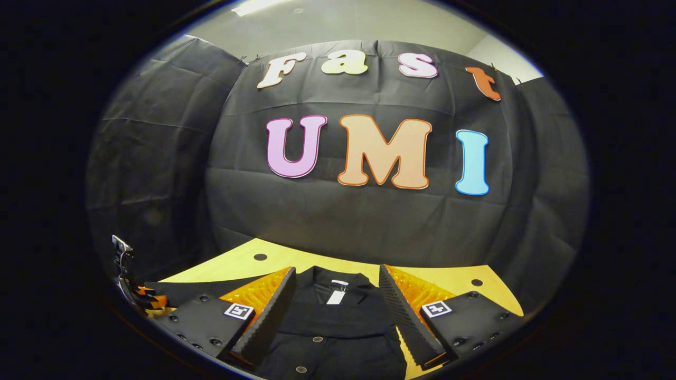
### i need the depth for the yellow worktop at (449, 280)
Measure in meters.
It's roughly 0.481 m from the lens.

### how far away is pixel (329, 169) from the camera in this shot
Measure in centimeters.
The depth is 66.0 cm.

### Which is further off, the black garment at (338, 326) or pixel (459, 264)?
I think pixel (459, 264).

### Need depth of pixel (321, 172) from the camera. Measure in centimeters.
Depth: 67.0 cm.

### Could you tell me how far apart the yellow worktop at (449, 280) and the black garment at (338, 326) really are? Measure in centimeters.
They're about 46.2 cm apart.

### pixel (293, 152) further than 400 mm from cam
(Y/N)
Y

